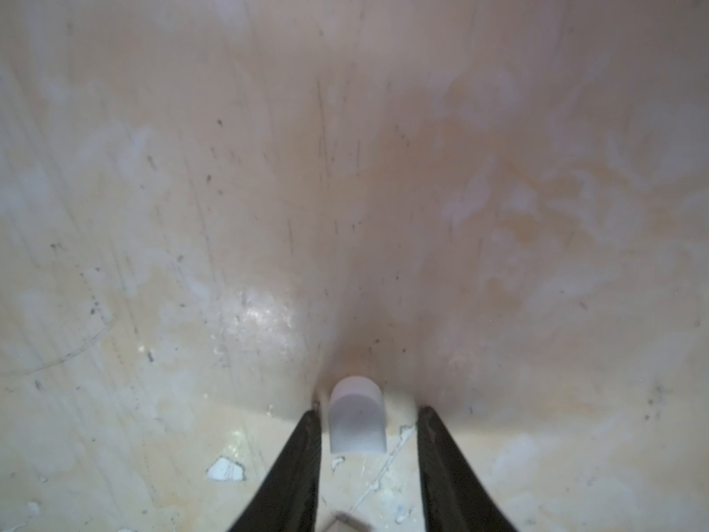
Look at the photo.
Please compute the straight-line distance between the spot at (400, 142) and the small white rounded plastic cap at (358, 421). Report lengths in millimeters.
They're about 73 mm apart.

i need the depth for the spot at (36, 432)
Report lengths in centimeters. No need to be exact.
Roughly 11 cm from the viewpoint.

